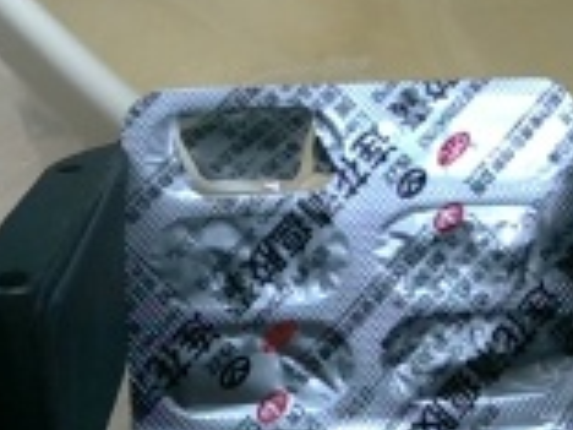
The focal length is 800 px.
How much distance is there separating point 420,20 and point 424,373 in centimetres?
21.5

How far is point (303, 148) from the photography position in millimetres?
99

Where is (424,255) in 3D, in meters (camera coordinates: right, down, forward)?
(0.017, 0.005, 0.096)

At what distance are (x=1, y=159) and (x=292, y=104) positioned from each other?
25.9 centimetres

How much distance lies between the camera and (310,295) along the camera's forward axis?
9.6 cm

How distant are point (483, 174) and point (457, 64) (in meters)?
0.201

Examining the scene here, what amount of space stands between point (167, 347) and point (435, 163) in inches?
1.54

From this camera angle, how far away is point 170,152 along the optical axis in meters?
0.098

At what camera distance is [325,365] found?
9.6cm

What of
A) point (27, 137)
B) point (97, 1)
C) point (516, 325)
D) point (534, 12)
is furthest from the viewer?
point (27, 137)

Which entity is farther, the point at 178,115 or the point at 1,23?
the point at 1,23

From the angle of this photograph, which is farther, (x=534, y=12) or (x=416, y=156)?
(x=534, y=12)

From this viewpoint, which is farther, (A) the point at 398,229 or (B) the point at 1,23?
(B) the point at 1,23

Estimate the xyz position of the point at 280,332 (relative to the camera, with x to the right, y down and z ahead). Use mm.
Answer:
(-1, 14, 96)

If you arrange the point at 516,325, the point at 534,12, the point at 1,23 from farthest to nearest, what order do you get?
1. the point at 534,12
2. the point at 1,23
3. the point at 516,325

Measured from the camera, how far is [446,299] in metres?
0.096

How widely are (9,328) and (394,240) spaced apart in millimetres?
47

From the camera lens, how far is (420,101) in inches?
4.01

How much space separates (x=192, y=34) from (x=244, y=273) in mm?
173

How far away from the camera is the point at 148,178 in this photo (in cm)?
9.7

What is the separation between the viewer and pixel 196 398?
0.095m

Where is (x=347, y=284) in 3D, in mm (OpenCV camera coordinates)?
(7, 8, 96)

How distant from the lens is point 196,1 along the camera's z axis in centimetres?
24.6
